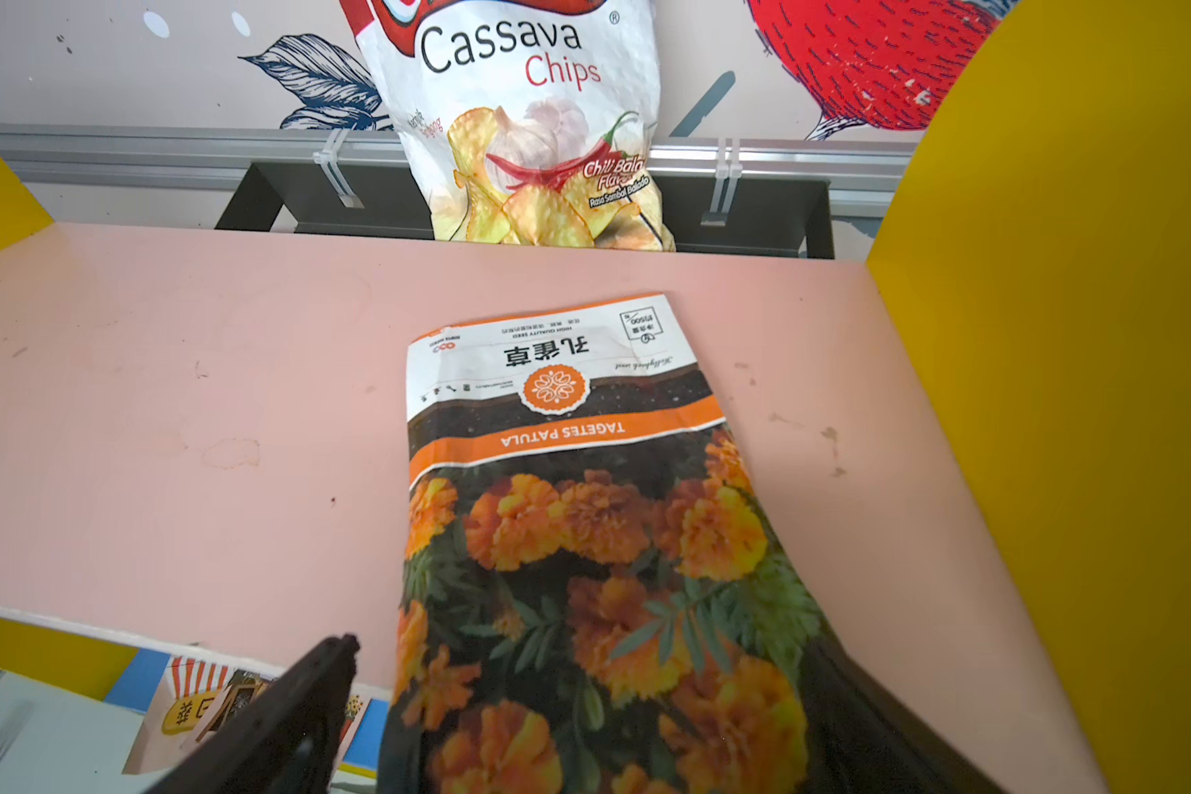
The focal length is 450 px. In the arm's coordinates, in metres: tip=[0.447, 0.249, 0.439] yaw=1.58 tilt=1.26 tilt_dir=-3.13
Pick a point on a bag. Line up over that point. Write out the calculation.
Bag: at (610, 616)
Spot straight below the gripper: (573, 681)
Gap right in the picture ≈ 0.009 m
Gap up in the picture ≈ 0.013 m
Picture right, in the arm's axes = (cos(yaw), sin(yaw)) = (cos(1.58), sin(1.58)) = (-0.009, 1.000)
Picture up, in the arm's axes = (-sin(yaw), cos(yaw)) = (-1.000, -0.009)
Move = gap right × picture right + gap up × picture up = 0.009 × (-0.009, 1.000) + 0.013 × (-1.000, -0.009) = (-0.013, 0.009) m
Target = tip + move = (0.447, 0.249) + (-0.013, 0.009) = (0.434, 0.258) m
Length of the move = √((-0.013)² + 0.009²) = 0.016 m
Lined up to begin with (within 0.02 m)? 0.016 < 0.02, so yes
